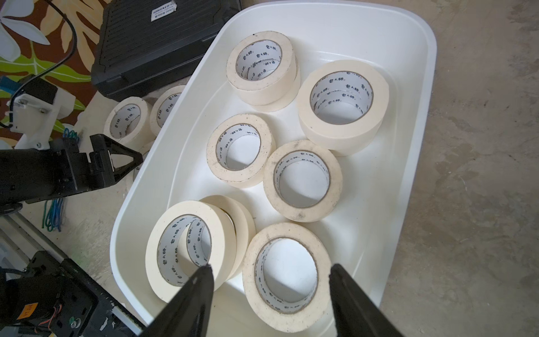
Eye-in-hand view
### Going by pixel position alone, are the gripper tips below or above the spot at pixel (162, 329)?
above

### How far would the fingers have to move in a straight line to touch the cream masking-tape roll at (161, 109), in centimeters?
approximately 41.1cm

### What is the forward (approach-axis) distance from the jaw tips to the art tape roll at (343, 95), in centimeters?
approximately 27.1cm

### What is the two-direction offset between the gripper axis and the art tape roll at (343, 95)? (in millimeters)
123mm right, then 48mm up

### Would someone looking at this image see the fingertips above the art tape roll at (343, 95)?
no

